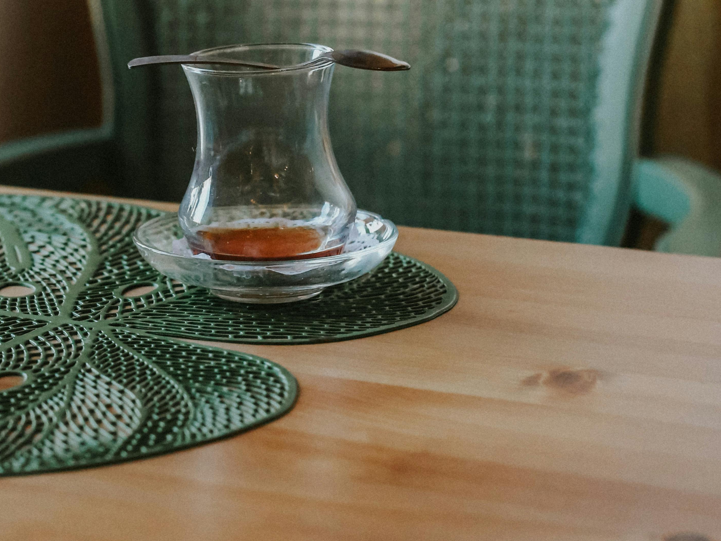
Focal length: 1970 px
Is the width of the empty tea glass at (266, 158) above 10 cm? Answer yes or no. no
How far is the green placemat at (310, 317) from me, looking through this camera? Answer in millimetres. 889 mm
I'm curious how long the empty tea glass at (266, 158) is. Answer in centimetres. 10.0 cm
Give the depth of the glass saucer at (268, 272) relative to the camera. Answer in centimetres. 89.0 cm
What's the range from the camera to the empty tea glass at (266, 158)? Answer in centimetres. 92.4 cm
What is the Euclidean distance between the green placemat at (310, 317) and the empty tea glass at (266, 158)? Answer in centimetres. 8.2 cm
